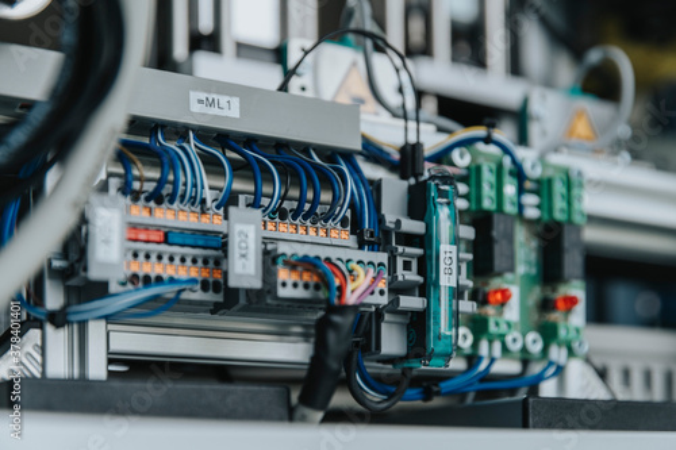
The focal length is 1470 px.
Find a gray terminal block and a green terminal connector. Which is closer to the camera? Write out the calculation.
Gray terminal block: pixel (106, 237), depth ≈ 69.3 cm
Green terminal connector: pixel (437, 280), depth ≈ 77.1 cm
Comparison: 69.3 < 77.1
Closer: gray terminal block
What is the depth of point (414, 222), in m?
0.78
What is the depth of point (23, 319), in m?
0.74
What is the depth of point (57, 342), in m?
0.72
